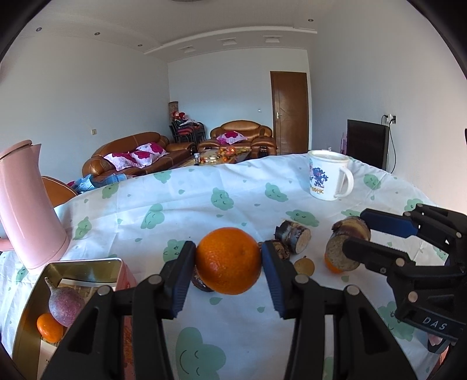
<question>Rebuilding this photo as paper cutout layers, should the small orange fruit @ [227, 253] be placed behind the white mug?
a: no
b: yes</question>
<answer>a: no</answer>
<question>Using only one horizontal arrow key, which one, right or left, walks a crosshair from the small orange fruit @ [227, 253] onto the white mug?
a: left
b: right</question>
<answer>b: right</answer>
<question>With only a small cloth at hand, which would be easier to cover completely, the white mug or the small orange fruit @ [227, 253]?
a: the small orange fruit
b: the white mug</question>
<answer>a: the small orange fruit</answer>
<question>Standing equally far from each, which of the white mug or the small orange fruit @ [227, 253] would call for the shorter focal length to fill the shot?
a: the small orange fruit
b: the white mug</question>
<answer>b: the white mug</answer>
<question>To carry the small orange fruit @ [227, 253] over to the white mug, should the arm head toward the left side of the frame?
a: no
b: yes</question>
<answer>a: no</answer>
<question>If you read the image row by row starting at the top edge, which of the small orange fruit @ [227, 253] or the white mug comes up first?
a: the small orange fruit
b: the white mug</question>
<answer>b: the white mug</answer>
